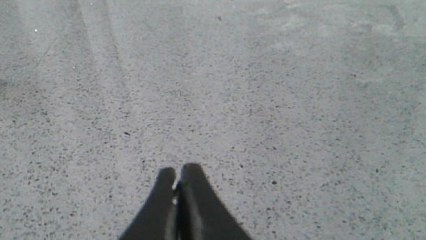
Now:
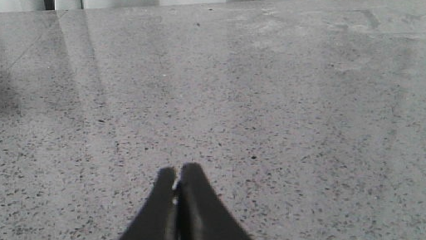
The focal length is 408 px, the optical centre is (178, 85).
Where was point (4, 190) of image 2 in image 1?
[40, 208]
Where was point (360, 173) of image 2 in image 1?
[377, 205]
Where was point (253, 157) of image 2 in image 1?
[273, 182]
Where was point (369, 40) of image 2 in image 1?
[393, 44]
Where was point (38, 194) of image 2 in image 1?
[72, 214]
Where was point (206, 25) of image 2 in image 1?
[227, 19]
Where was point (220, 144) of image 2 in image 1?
[241, 166]
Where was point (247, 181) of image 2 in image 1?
[268, 209]
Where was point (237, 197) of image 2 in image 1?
[258, 226]
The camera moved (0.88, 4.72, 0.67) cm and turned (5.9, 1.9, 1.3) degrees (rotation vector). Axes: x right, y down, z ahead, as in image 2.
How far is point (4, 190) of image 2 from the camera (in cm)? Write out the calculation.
Match in image 1: (40, 208)
Lens distortion: small
With the camera's turn undone = (40, 208) rotated by (-5.9, -1.9, -1.3) degrees = (23, 261)
Parallax in y = 261 − 190 = 71 px
Pixels from centre = 261 − 85 = 176 px
Depth = (focal length × move down − pixels from centre × move ahead) / parallax = (408 × 4.72 − 176 × 0.67) / 71 = (1925.76 − 117.92) / 71 = 1807.84 / 71 = 25.5 cm
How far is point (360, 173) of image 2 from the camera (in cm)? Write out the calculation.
Match in image 1: (377, 205)
Lens distortion: small
With the camera's turn undone = (377, 205) rotated by (-5.9, -1.9, -1.3) degrees = (370, 245)
Parallax in y = 245 − 173 = 72 px
Pixels from centre = 245 − 85 = 160 px
Depth = (focal length × move down − pixels from centre × move ahead) / parallax = (408 × 4.72 − 160 × 0.67) / 72 = (1925.76 − 107.2) / 72 = 1818.56 / 72 = 25.3 cm
